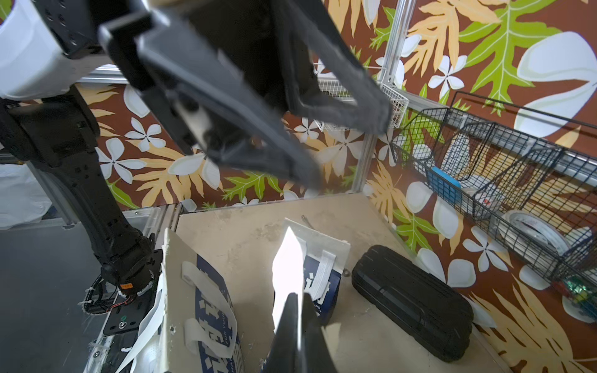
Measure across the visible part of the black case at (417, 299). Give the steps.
Physical size ≈ 14.5 cm
Opposite edges: (397, 324), (435, 278)
Apparent size = √((435 - 397)² + (324 - 278)²) = 60 px
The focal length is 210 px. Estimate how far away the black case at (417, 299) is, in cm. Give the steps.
Distance = focal length × physical size / apparent size = 210 × 14.5 / 60 = 50.8 cm
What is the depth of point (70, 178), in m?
0.328
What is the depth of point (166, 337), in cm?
20.8
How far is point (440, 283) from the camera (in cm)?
50.7
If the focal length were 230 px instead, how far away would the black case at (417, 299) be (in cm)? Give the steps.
Distance = focal length × physical size / apparent size = 230 × 14.5 / 60 = 55.6 cm
